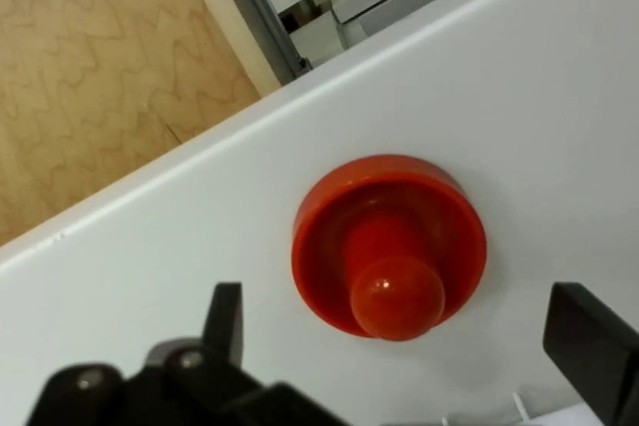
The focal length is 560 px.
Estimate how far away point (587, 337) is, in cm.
13.8
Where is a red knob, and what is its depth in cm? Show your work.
Location: (387, 229)
Opposite edges: (305, 299), (464, 197)
Size in the image = √((464 - 305)² + (299 - 197)²) = 189 px
Real size ≈ 7.4 cm
Distance from the camera = focal length × real size / size in the image = 560 × 7.4 / 189 = 21.9 cm
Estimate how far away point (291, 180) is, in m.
0.217
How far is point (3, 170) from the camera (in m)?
0.402
